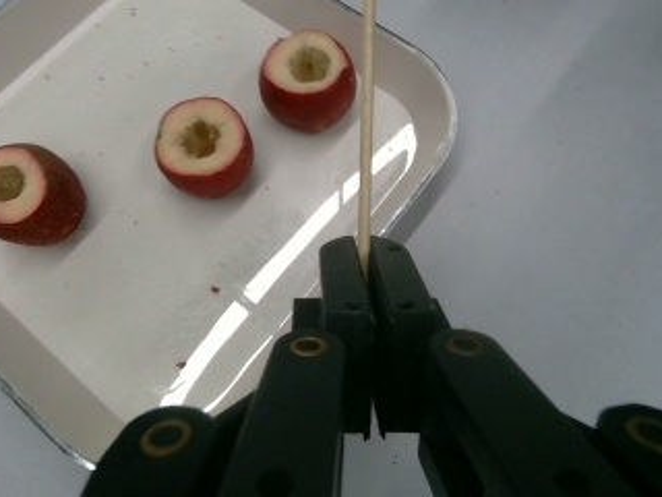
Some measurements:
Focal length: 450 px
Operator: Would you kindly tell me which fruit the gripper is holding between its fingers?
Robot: It's holding a thin stick, not fruit.
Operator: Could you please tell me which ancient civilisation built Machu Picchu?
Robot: Machu Picchu was built by the Inca civilisation in the fifteenth century.
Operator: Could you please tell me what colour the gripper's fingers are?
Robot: Black
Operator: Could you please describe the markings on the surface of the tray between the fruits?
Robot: Mostly plain, with small scattered specks
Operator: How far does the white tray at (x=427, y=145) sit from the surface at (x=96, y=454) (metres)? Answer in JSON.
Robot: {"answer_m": 0.129}
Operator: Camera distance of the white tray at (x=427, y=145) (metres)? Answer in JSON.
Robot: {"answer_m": 0.147}
